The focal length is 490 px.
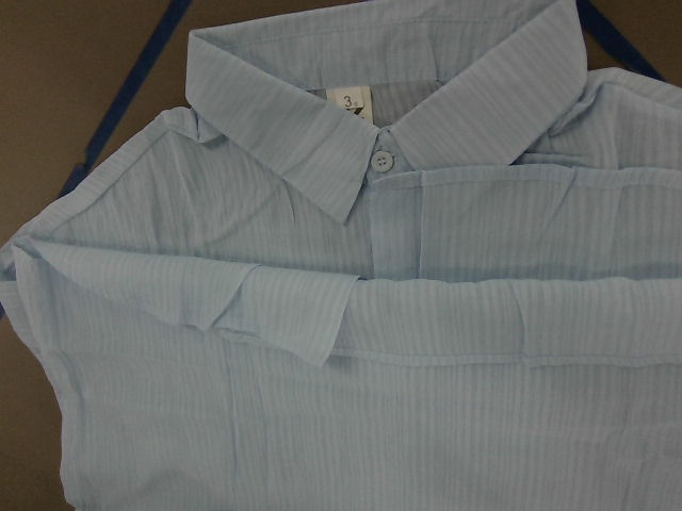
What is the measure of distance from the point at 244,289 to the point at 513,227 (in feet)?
0.565

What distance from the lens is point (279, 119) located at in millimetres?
287

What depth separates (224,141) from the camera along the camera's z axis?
0.984 ft

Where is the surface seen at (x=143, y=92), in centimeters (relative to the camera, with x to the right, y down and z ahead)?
(-12.2, -9.9, 30.2)

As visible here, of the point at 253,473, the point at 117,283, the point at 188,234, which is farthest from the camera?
the point at 253,473

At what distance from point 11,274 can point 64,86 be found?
0.499ft

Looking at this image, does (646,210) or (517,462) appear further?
(517,462)

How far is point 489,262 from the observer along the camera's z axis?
11.30 inches

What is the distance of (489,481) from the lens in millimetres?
336

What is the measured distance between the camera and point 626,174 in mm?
255

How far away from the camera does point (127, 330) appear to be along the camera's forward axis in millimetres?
368

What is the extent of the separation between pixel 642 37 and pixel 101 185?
12.75 inches

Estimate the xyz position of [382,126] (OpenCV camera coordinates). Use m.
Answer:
(0.022, -0.072, 0.278)

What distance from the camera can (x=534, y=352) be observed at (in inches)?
11.56

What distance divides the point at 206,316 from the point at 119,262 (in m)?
0.072

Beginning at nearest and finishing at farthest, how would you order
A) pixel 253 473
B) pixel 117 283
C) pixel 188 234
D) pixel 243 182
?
pixel 243 182, pixel 188 234, pixel 117 283, pixel 253 473

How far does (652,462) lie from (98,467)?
42.3 centimetres

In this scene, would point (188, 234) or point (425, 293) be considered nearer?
point (425, 293)

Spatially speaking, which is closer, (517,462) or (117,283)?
(517,462)

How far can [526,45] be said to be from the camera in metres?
0.245

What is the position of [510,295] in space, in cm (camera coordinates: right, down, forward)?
(9.7, 2.4, 28.4)

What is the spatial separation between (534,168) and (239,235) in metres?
0.183

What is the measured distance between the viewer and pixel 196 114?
0.298m
